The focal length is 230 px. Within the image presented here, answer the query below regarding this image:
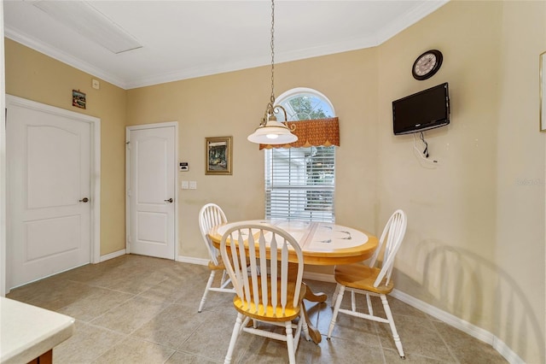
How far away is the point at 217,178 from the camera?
3217 mm

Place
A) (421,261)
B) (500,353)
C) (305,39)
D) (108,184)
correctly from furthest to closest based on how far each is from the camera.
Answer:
1. (108,184)
2. (305,39)
3. (421,261)
4. (500,353)

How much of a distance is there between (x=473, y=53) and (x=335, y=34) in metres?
1.30

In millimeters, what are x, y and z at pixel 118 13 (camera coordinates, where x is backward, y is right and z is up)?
(-2211, -1493, 1625)

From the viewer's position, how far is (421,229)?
2.19 metres

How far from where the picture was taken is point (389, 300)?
234cm

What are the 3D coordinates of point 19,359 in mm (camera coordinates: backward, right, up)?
(-479, -531, -370)

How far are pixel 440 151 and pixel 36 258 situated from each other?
4.49 m

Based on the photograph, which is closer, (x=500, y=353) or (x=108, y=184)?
(x=500, y=353)

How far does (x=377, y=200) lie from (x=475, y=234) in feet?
2.92

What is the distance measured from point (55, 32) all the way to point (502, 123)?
4261mm

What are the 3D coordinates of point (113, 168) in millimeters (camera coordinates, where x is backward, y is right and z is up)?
(-3508, -2447, 202)

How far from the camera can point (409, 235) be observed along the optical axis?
2293mm

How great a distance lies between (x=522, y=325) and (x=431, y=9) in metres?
2.54

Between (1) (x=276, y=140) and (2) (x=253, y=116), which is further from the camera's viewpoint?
(2) (x=253, y=116)

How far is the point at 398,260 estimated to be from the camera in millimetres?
2387

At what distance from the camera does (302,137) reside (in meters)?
2.72

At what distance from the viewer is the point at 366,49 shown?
2.59m

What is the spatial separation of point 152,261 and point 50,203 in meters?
1.43

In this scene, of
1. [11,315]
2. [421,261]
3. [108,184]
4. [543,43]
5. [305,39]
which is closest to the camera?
[11,315]

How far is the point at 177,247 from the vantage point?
3.40 metres

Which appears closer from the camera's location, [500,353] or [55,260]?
[500,353]

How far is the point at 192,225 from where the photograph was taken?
3332 mm
